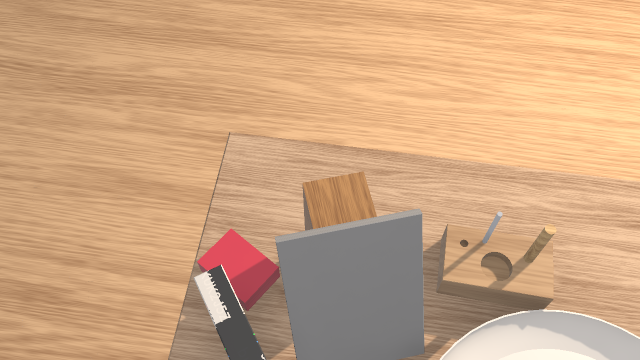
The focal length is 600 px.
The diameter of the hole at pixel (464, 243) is 0.008 m.
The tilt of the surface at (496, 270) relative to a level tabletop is 0 deg.
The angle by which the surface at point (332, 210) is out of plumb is 90 deg.
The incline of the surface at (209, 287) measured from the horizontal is 0 deg.
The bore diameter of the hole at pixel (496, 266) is 0.029 m.
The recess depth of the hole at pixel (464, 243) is 0.008 m.
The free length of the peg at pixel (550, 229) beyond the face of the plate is 0.062 m.
